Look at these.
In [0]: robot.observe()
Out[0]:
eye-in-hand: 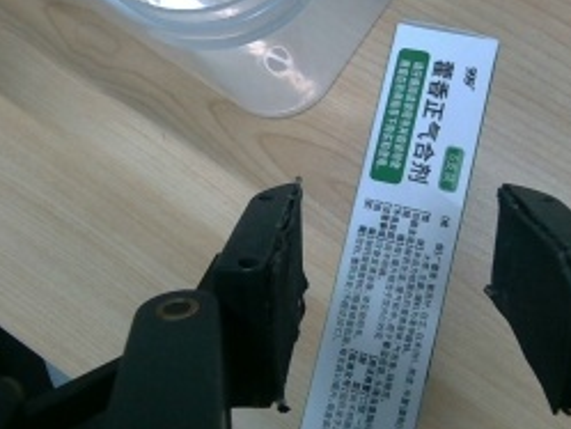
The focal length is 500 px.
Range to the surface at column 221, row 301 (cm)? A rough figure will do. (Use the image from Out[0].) I'd estimate 8 cm.
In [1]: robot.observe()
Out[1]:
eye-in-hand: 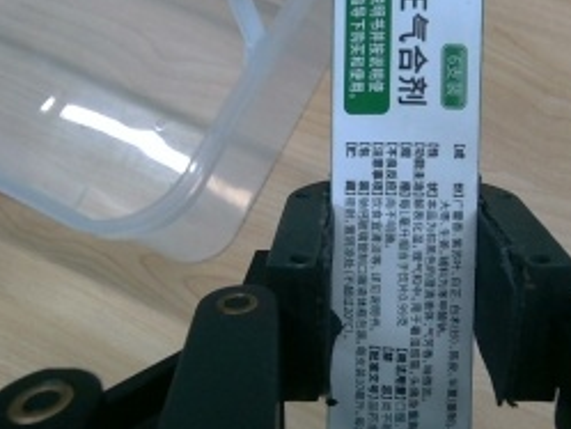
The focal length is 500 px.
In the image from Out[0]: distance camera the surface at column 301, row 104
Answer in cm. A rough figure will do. Its depth is about 22 cm.
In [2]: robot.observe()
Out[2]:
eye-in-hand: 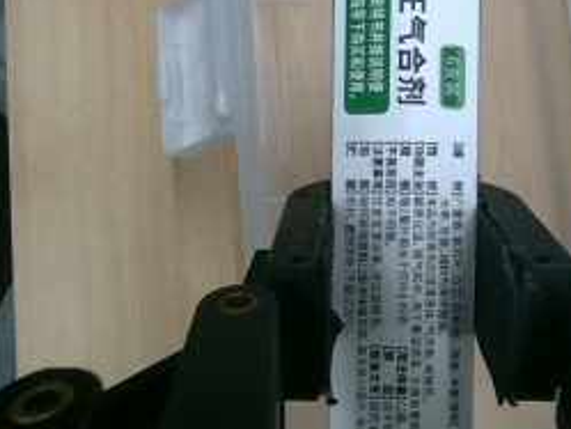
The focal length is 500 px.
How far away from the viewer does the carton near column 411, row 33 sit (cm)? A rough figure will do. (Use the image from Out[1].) 9 cm or so.
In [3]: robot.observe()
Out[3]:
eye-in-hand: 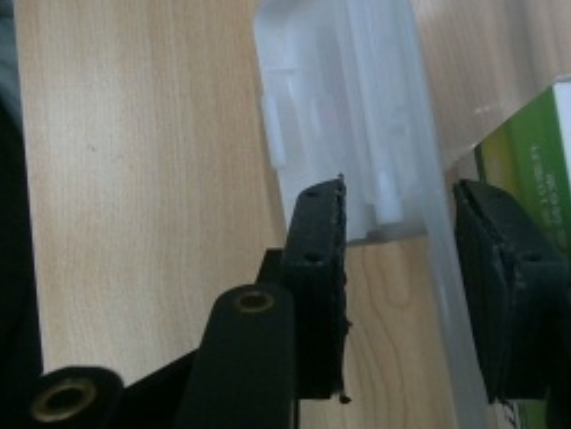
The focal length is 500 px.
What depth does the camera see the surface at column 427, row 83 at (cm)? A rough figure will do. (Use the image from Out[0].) 12 cm from the camera.
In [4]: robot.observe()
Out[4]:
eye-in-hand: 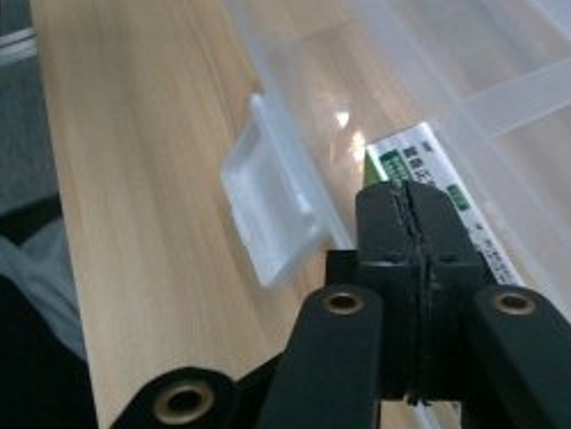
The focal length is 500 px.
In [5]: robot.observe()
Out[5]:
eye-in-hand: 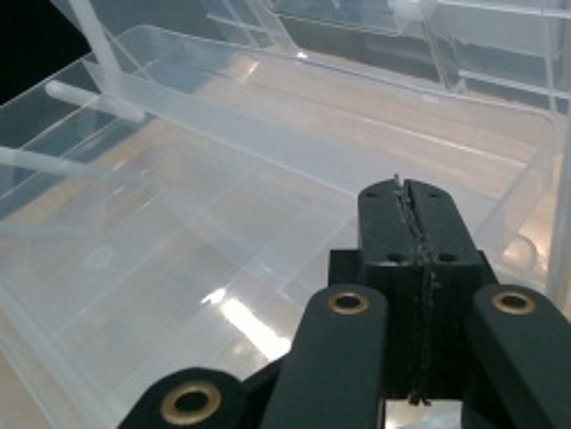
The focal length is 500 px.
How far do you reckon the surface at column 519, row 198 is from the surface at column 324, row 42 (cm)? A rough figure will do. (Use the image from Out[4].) The distance is about 17 cm.
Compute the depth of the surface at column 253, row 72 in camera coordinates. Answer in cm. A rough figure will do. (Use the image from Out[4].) 35 cm, roughly.
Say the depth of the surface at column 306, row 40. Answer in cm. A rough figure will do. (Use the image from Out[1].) It's 28 cm away.
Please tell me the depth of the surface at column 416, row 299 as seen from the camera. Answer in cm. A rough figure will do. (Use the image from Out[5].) Looks like 8 cm.
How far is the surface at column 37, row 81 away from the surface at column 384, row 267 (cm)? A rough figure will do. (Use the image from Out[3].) Close to 15 cm.
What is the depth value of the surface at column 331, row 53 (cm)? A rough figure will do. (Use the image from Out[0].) That's 22 cm.
